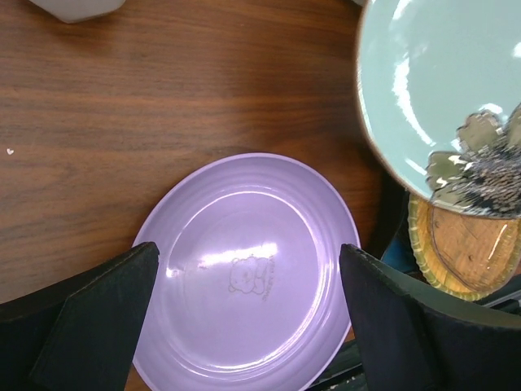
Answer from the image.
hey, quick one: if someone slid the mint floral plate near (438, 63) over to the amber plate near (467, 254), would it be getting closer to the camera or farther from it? farther
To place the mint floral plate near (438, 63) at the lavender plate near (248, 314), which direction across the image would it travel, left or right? left
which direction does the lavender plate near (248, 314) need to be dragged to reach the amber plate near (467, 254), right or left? right
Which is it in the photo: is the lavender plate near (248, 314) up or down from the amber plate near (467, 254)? down
